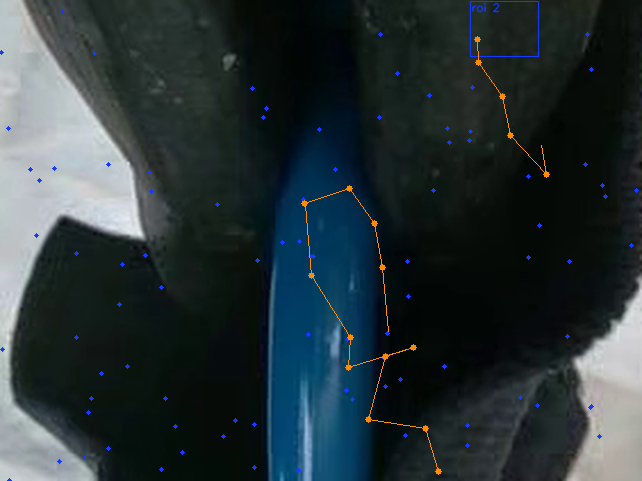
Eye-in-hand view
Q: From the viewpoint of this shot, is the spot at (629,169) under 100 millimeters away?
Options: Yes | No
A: Yes
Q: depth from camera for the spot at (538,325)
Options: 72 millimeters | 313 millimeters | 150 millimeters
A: 72 millimeters
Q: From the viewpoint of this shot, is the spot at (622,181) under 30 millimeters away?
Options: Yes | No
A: No
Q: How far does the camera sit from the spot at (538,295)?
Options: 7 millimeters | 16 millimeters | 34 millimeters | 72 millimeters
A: 72 millimeters
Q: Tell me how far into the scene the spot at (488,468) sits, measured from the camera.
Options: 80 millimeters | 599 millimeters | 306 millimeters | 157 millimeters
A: 80 millimeters
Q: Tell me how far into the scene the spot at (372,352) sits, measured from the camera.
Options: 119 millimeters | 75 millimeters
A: 75 millimeters
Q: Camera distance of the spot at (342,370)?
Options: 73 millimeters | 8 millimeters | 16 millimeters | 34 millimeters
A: 73 millimeters
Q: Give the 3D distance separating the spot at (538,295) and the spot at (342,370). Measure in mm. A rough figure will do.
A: 17 millimeters
